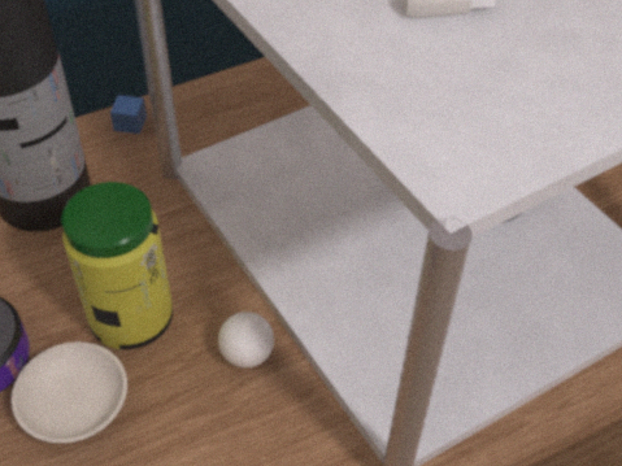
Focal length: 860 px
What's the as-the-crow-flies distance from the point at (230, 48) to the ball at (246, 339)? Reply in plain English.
Somewhere around 74.9 cm.
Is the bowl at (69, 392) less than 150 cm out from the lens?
yes
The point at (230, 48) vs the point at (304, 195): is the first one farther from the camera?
yes
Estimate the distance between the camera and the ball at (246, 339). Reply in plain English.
Estimated at 64.1 cm.
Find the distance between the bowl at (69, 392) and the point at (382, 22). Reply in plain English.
About 36.1 cm, straight-line.
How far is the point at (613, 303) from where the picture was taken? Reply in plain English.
Roughly 70.4 cm from the viewpoint.
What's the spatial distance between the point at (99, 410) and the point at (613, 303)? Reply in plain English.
The distance is about 41.5 cm.
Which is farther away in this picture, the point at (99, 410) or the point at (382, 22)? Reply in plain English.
The point at (99, 410), it's more distant.
